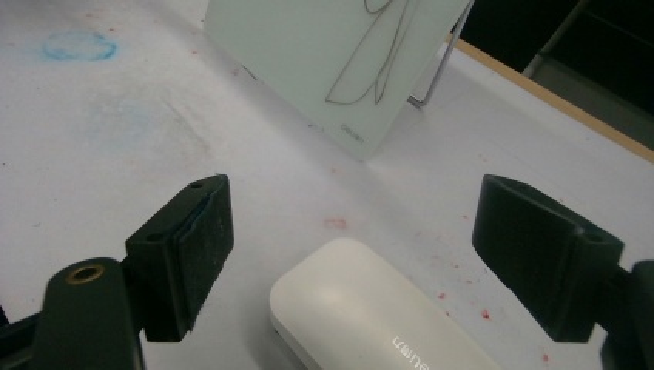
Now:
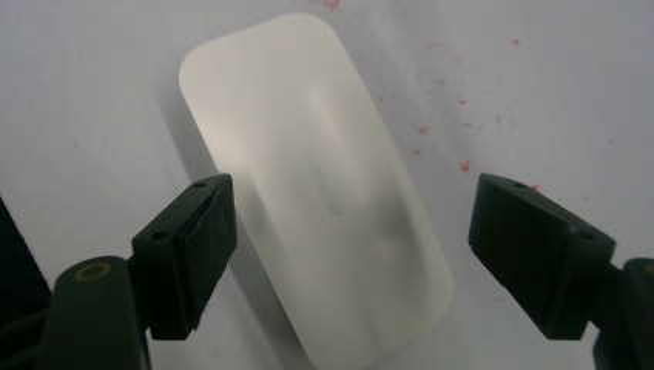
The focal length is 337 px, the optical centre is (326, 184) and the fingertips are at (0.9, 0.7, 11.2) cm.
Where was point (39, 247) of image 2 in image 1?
out of view
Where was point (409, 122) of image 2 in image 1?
[431, 292]
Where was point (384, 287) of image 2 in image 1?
out of view
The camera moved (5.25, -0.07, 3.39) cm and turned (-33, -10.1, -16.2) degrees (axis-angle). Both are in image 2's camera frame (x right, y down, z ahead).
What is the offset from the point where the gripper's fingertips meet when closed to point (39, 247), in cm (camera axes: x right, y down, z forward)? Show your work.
In image 1: out of view, so can't triangulate
Depth by eye ~ 12.3 cm
Right of the camera = (x - centre x) * depth / focal length = (39 - 326) * 12.3 / 337 = -10.5 cm
Down from the camera = (y - centre y) * depth / focal length = (247 - 184) * 12.3 / 337 = 2.3 cm
Offset = (right, down, depth) - fingertips = (-10.5, 2.3, 12.3) - (0.9, 0.7, 11.2) = (-11.4, 1.6, 1.1) cm
If I closed now, would that point be between the fingertips? no
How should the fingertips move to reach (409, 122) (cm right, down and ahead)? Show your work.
In image 1: (431, 292)
Lens distortion: small
Corrected for the turn = (431, 292) rotated by (33, 10.1, 16.2) degrees = (488, 130)
Disparity in x = 488 - 409 = 79 px
Pixels from centre = 488 - 326 = 162 px
Depth = (focal length * move right - pixels from centre * move ahead) / disparity = (337 * 5.25 - 162 * 3.39) / 79 = (1769.25 - 549.18) / 79 = 1220.07 / 79 = 15.4 cm
Right of the camera = (x - centre x) * depth / focal length = (409 - 326) * 15.4 / 337 = 3.8 cm
Down from the camera = (y - centre y) * depth / focal length = (122 - 184) * 15.4 / 337 = -2.8 cm
Offset = (right, down, depth) - fingertips = (3.8, -2.8, 15.4) - (0.9, 0.7, 11.2) = (2.9, -3.5, 4.2) cm
If I closed now, would that point be between the fingertips? no
